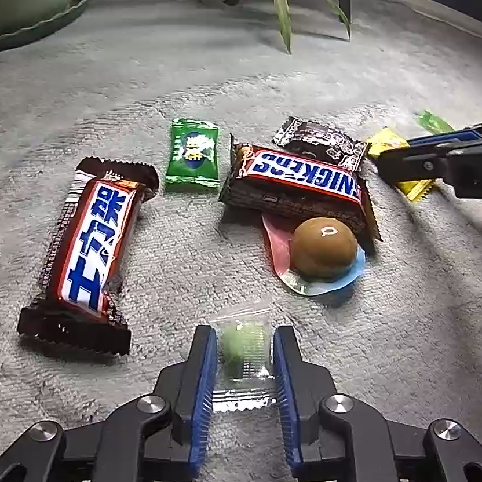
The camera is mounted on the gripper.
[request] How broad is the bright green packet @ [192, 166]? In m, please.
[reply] approx. 0.023 meters
